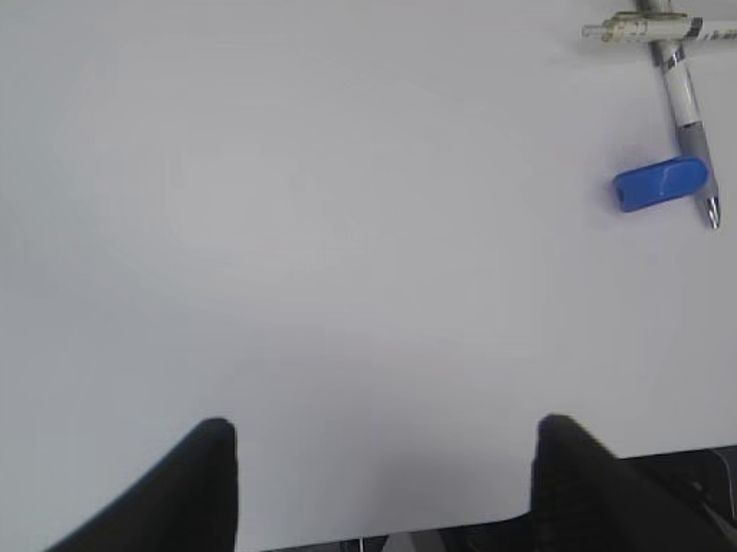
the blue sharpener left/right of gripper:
right
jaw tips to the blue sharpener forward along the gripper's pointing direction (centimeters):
23.2
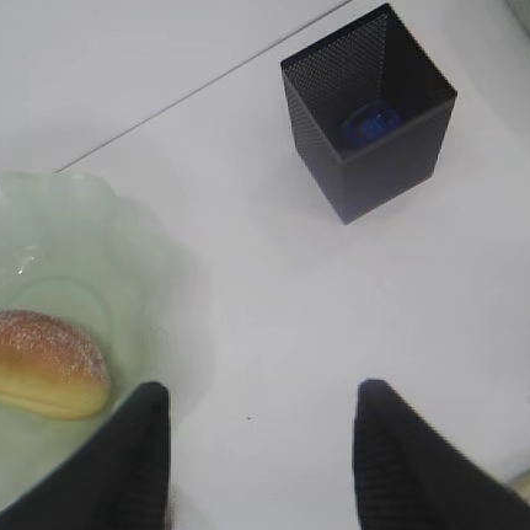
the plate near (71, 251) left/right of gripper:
left
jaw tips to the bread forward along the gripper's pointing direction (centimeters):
22.2
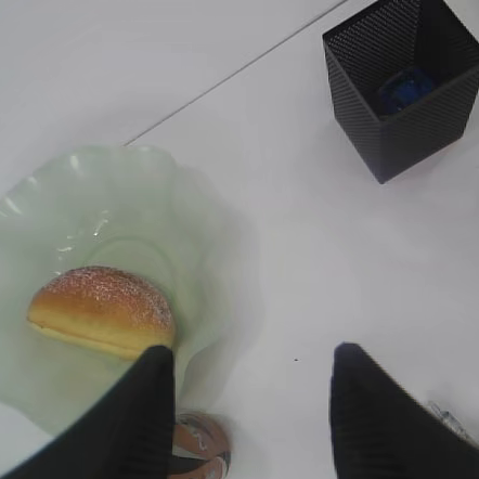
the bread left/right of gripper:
left
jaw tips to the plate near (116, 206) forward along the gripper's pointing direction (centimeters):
32.7
